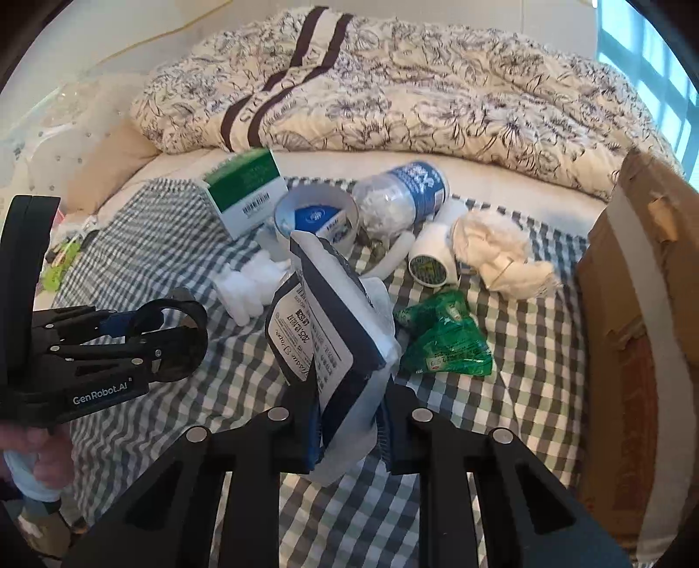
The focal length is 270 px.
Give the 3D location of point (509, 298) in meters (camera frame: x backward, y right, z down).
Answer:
(-0.190, 0.129, 0.004)

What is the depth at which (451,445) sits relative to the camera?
0.198ft

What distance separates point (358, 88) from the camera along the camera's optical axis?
1.458 ft

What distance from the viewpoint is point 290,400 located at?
0.084 m

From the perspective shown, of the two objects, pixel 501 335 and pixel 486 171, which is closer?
pixel 501 335

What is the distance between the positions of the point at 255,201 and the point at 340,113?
0.224 metres

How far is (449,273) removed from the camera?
0.194 meters

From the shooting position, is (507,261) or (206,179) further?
(206,179)

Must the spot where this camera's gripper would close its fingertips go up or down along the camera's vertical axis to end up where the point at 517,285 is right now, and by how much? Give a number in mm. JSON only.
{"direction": "up", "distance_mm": 42}

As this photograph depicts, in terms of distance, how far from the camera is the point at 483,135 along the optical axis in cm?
29.4

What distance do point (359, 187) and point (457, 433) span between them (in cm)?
22.0

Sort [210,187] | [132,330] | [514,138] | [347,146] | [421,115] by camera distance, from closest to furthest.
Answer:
[132,330]
[210,187]
[514,138]
[421,115]
[347,146]

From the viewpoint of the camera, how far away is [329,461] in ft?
0.293

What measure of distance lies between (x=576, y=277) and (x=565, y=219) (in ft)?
0.347

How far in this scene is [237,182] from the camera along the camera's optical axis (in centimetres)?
25.5

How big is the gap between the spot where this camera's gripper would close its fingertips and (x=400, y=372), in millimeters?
66

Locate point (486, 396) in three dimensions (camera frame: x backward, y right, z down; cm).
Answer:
(-15.9, 9.5, 7.1)

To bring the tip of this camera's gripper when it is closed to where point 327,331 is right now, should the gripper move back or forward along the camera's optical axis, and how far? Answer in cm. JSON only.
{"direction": "back", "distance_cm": 4.3}

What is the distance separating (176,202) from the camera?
0.379 meters

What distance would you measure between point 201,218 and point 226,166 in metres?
0.110

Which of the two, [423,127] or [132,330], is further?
[423,127]

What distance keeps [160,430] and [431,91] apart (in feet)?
1.864

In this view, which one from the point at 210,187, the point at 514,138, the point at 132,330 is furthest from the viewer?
the point at 514,138

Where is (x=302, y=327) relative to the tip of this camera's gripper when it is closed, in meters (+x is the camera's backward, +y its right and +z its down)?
(-0.011, -0.025, -0.018)

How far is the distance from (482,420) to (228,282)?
212 mm

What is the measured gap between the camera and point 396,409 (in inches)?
3.16

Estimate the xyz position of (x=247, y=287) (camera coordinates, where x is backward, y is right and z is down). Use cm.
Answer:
(-20.4, -8.1, -0.5)
